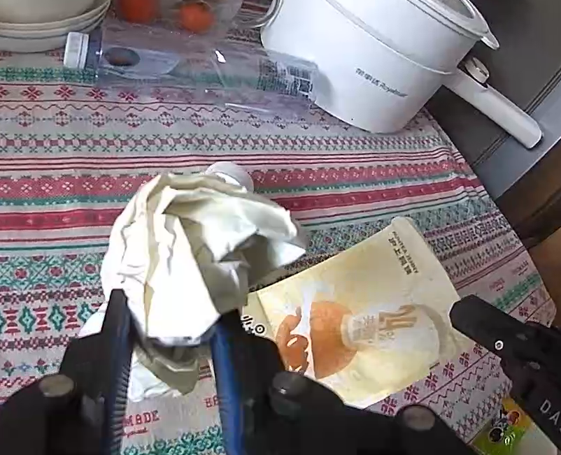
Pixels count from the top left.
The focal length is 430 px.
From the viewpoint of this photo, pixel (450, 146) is 594 mm away.
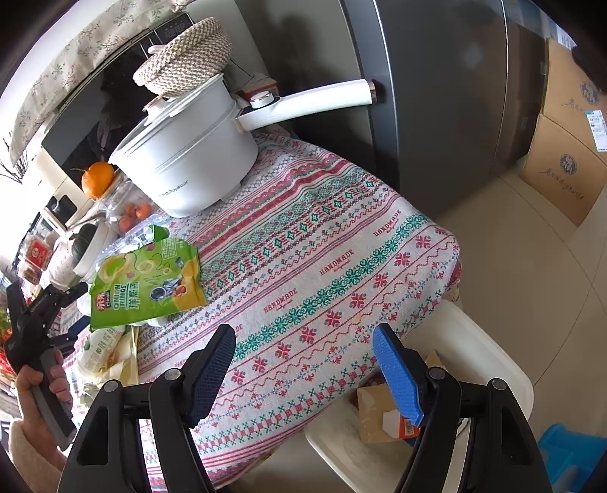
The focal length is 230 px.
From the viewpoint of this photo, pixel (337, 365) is 187 mm away.
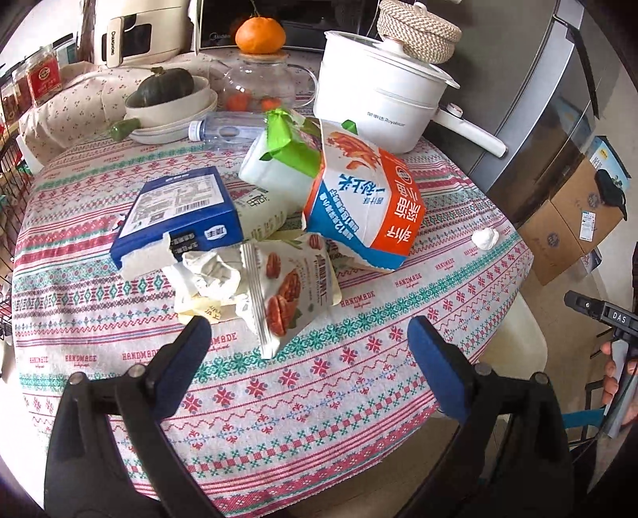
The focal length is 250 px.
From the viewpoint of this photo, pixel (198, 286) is 157 mm away.
